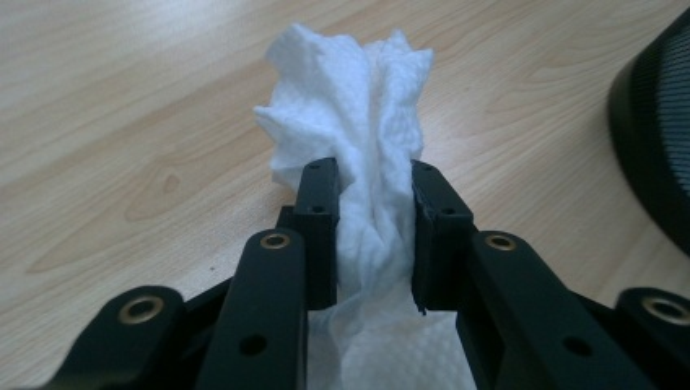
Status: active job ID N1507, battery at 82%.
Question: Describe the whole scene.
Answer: A black two-fingered gripper is pinching a crumpled white tissue above a light wooden surface. Part of a dark, rounded object with a mesh-like face shows at the right edge.

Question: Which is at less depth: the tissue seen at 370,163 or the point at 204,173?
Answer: Looking at the tissue seen at 370,163 and the point at 204,173, what sits nearer the lens is the tissue seen at 370,163.

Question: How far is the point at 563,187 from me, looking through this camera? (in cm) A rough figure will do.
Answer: From where the picture was taken, the point at 563,187 is about 19 cm away.

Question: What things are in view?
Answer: Gripper fingers, white tissue, wooden surface, dark rounded mesh object

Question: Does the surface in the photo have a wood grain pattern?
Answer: Yes, it does.

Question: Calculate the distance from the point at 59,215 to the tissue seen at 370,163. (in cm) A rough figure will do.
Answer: The segment joining the point at 59,215 and the tissue seen at 370,163 has a length of 14 cm.

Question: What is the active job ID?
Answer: The active job ID is N1507.

